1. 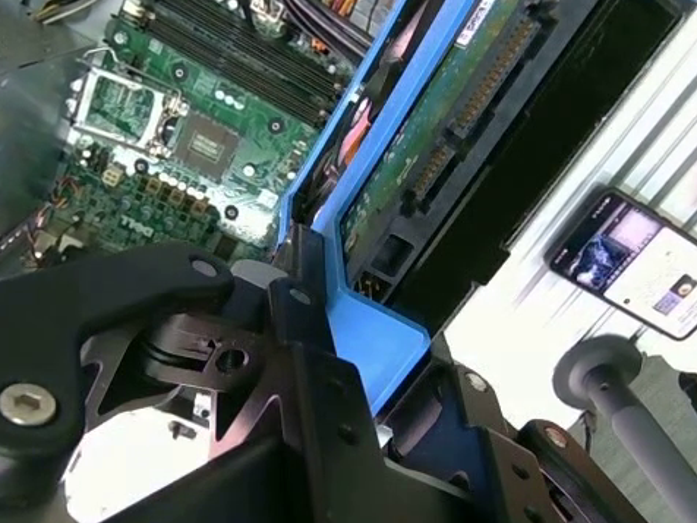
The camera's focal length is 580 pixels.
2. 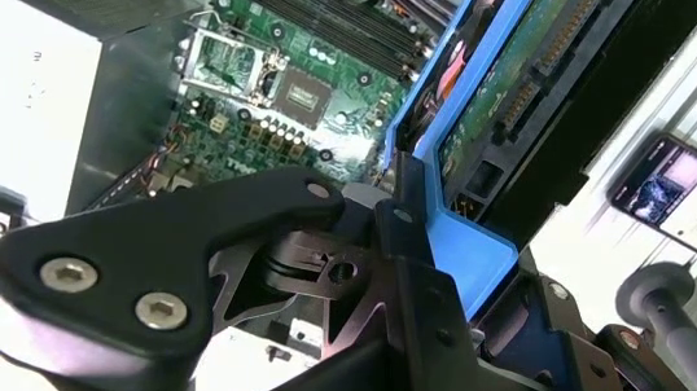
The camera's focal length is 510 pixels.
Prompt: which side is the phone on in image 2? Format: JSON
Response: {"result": "right"}

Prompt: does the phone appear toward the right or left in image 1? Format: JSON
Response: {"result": "right"}

